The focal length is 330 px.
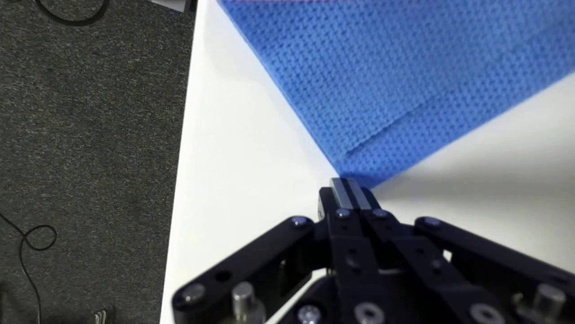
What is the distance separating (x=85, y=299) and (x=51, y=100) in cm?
83.5

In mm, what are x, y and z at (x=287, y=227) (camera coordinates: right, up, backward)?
(0, -22, -116)

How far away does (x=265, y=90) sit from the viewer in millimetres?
166

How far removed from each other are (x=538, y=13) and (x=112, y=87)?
1.136 meters

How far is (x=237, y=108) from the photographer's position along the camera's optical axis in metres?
0.169

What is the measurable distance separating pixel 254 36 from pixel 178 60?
97.4 cm

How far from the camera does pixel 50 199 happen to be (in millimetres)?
1185

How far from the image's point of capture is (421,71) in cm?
15.5

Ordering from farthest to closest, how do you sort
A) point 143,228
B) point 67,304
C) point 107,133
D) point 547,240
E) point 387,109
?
point 67,304 → point 143,228 → point 107,133 → point 547,240 → point 387,109

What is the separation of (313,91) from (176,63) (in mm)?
984

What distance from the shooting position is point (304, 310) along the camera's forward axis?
0.284ft

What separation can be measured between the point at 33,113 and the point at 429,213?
49.98 inches

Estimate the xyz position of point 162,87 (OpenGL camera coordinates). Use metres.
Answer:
(-0.401, 0.244, -1.056)

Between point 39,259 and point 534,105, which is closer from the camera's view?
point 534,105

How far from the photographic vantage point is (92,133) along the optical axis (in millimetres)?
1097

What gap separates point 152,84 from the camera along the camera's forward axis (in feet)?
3.445

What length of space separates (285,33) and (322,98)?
0.034 metres

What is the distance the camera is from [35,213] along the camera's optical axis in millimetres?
1209

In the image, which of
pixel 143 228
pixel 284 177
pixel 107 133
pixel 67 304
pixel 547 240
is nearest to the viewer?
pixel 284 177

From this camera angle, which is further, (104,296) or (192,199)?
(104,296)

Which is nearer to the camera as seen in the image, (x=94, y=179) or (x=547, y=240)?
(x=547, y=240)

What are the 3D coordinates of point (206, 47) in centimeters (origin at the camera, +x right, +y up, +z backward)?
(-3.8, 5.5, -15.7)

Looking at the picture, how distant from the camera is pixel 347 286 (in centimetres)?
8.4
